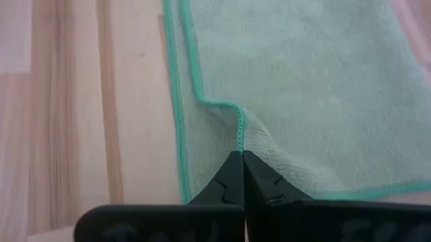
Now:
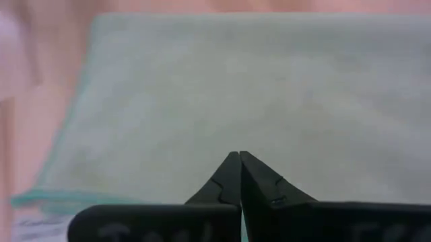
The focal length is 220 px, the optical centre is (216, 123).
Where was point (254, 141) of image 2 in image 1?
[352, 37]
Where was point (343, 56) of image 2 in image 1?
out of view
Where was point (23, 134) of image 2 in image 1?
out of view
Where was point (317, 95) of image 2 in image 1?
[408, 20]
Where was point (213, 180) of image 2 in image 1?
on the gripper
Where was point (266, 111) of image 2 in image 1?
[365, 18]
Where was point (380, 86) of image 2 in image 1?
out of view
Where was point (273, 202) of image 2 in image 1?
on the gripper
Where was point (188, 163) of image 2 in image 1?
[294, 35]
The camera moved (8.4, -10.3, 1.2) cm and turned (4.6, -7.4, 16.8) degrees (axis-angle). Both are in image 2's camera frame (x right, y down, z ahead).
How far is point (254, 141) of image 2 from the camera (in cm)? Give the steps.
Match in image 1: (352, 37)
Lens distortion: small
Without the rotation = (352, 37) rotated by (-4.6, 7.4, -16.8) degrees = (358, 9)
Parallax in y = 9 - 141 = -132 px
Pixels from centre = 9 - 123 = -114 px
Depth = (focal length * move down - pixels from centre * move ahead) / parallax = (220 * (-10.3) - (-114) * 1.2) / (-132) = (-2266 - (-136.8)) / (-132) = -2129.2 / (-132) = 16.1 cm
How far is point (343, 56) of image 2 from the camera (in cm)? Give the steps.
Match in image 1: out of view, so can't triangulate
Estimated depth ~ 17.6 cm
